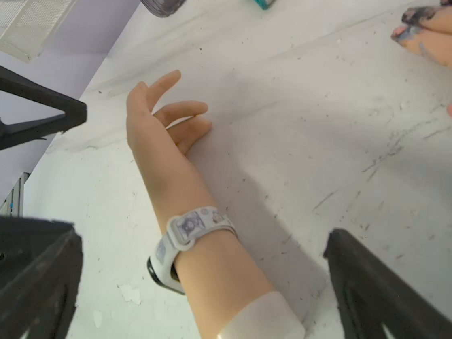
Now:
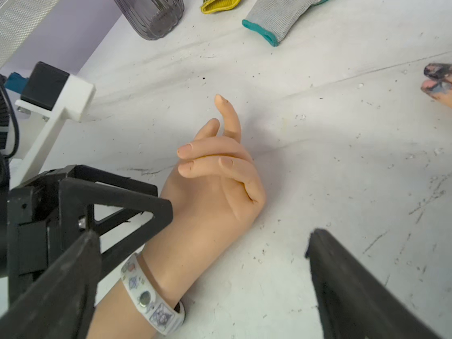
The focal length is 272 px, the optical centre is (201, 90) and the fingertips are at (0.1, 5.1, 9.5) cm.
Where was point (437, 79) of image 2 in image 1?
[410, 24]
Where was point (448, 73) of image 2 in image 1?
[423, 17]
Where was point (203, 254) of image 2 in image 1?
[165, 206]
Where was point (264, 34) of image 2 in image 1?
out of view
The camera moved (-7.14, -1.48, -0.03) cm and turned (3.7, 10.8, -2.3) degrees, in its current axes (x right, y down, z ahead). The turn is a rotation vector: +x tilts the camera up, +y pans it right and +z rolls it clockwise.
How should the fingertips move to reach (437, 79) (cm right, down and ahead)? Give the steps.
In image 1: (410, 24)
Lens distortion: small
With the camera's turn undone = (410, 24) rotated by (-3.7, -10.8, 2.3) degrees = (338, 55)
Parallax in x = 338 - 437 = -99 px
Pixels from centre = 338 - 201 = 137 px
Depth = (focal length * move right - pixels from centre * move ahead) / parallax = (272 * (-7.14) - 137 * (-0.03)) / (-99) = (-1942.08 - (-4.11)) / (-99) = -1937.97 / (-99) = 19.6 cm
Right of the camera = (x - centre x) * depth / focal length = (437 - 201) * 19.6 / 272 = 17.0 cm
Down from the camera = (y - centre y) * depth / focal length = (79 - 90) * 19.6 / 272 = -0.8 cm
Offset = (right, down, depth) - fingertips = (17.0, -0.8, 19.6) - (0.1, 5.1, 9.5) = (16.9, -5.9, 10.1) cm
Is that point where the fingertips would close? no
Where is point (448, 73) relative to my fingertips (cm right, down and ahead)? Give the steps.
In image 1: (423, 17)
Lens distortion: small
With the camera's turn undone = (423, 17) rotated by (-3.7, -10.8, 2.3) degrees = (348, 50)
Parallax in x = 348 - 448 = -100 px
Pixels from centre = 348 - 201 = 147 px
Depth = (focal length * move right - pixels from centre * move ahead) / parallax = (272 * (-7.14) - 147 * (-0.03)) / (-100) = (-1942.08 - (-4.41)) / (-100) = -1937.67 / (-100) = 19.4 cm
Right of the camera = (x - centre x) * depth / focal length = (448 - 201) * 19.4 / 272 = 17.6 cm
Down from the camera = (y - centre y) * depth / focal length = (73 - 90) * 19.4 / 272 = -1.2 cm
Offset = (right, down, depth) - fingertips = (17.6, -1.2, 19.4) - (0.1, 5.1, 9.5) = (17.5, -6.3, 9.9) cm
Is that point where the fingertips would close? no
